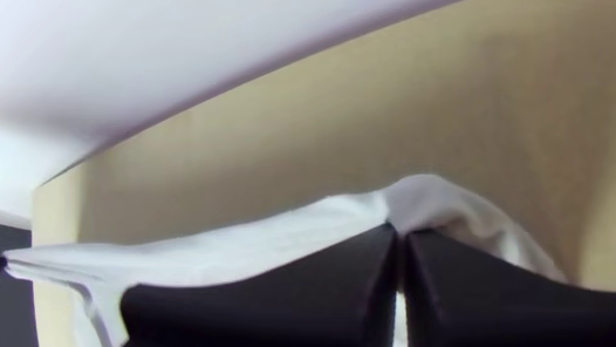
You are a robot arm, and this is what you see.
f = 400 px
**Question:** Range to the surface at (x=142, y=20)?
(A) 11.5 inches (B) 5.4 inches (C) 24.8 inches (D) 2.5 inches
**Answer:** A

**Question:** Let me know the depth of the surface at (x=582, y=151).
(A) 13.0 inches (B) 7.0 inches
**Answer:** B

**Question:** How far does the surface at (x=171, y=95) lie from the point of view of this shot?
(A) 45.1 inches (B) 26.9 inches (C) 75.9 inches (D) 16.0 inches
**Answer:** D

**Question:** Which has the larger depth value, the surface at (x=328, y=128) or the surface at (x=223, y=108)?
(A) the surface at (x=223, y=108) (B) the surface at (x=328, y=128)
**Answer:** A

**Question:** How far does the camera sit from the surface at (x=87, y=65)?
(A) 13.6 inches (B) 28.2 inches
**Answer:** A

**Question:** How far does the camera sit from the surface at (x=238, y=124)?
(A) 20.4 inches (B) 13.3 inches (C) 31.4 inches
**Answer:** B

